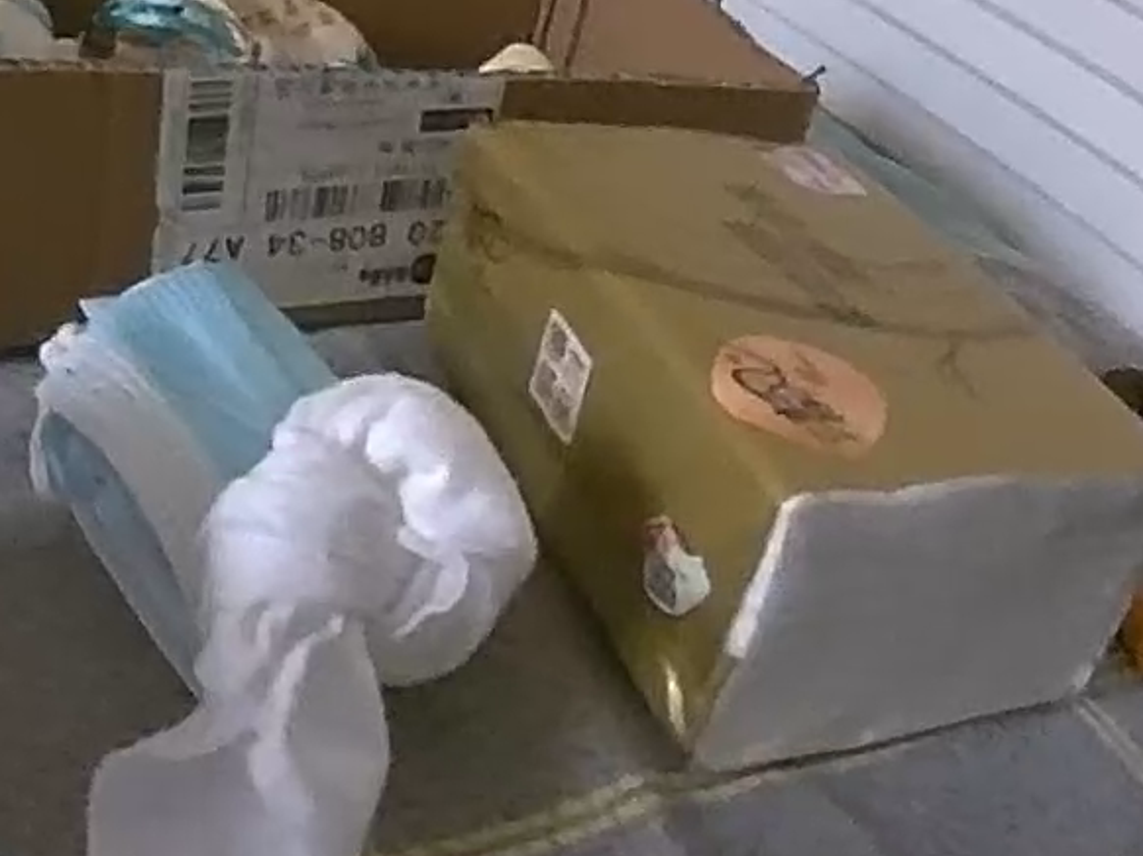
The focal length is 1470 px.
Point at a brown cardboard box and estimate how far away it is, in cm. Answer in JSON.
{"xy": [819, 478], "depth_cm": 21.3}
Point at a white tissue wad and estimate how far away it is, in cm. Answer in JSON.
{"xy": [372, 548], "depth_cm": 20.6}
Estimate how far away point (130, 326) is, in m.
0.258
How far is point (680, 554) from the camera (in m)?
0.233
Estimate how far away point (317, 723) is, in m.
0.197
